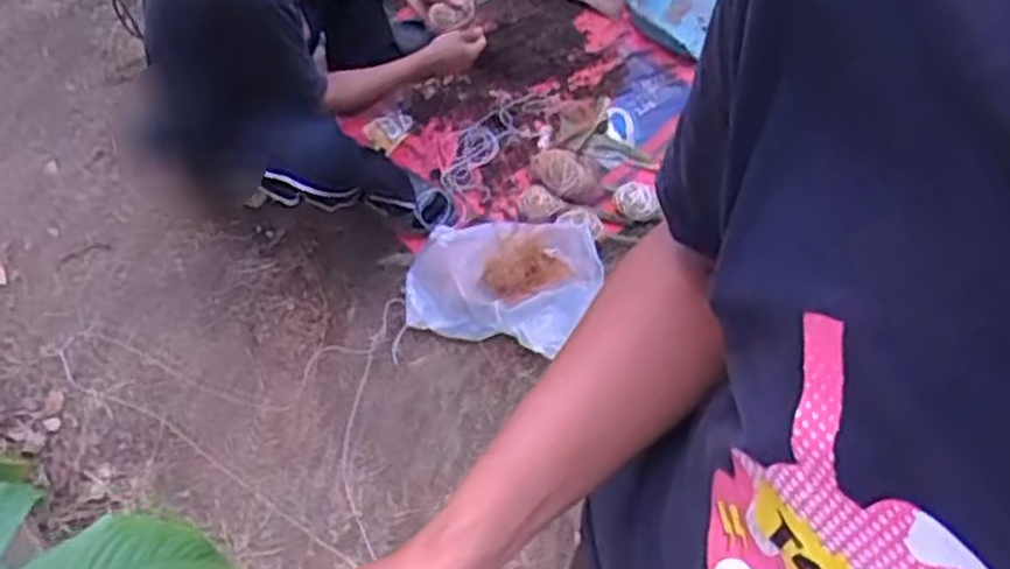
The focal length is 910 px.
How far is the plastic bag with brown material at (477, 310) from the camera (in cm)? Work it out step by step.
Edge pixels: (404, 287), (602, 287)
Actual span ≈ 35.0 cm
Span in the image = 602 - 404 = 198 px
Distance from the camera = focal length · actual span / span in the image = 910 · 35.0 / 198 = 160.9 cm
